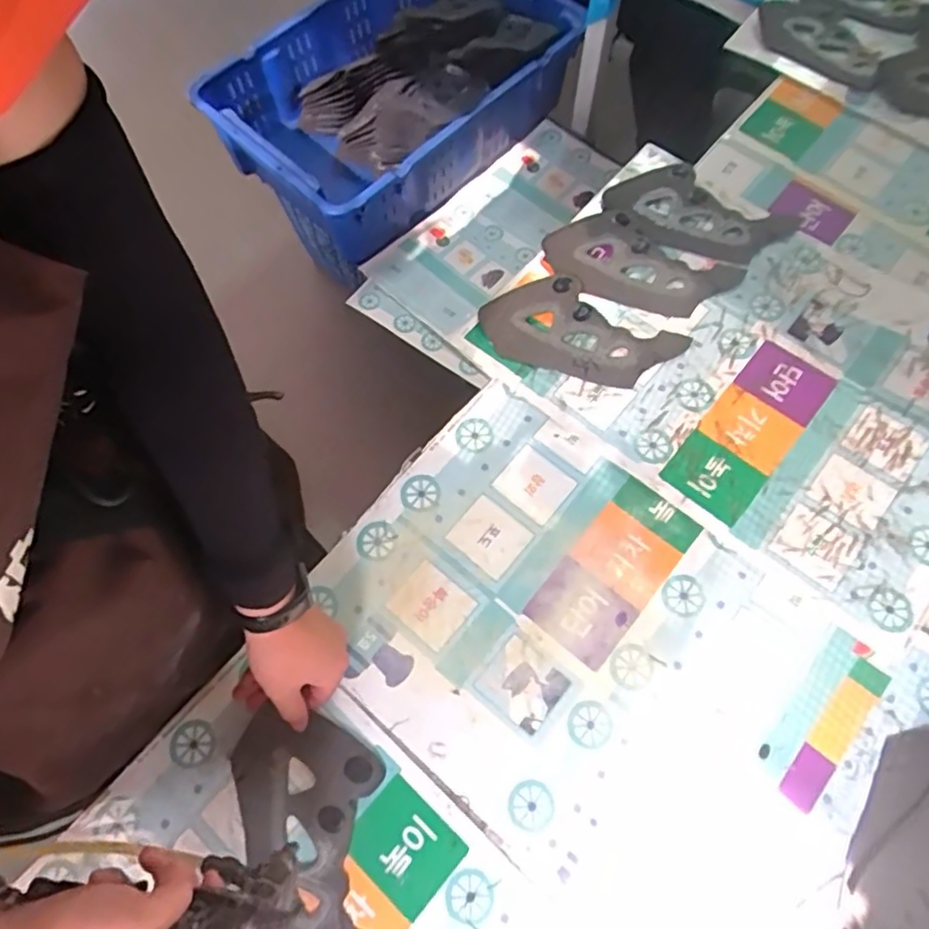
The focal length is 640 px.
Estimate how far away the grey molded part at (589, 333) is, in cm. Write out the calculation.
Edge pixels: (489, 301), (676, 356)
Physical span ≈ 21.6 cm
Span in pixels = √((676 − 489)² + (356 − 301)²) = 195 px
Distance = focal length × physical span ÷ span in pixels = 640 × 21.6 ÷ 195 = 70.9 cm
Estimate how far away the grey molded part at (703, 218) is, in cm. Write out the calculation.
Edge pixels: (601, 204), (800, 219)
Physical span ≈ 24.6 cm
Span in pixels = √((800 − 601)² + (219 − 204)²) = 200 px
Distance = focal length × physical span ÷ span in pixels = 640 × 24.6 ÷ 200 = 78.7 cm
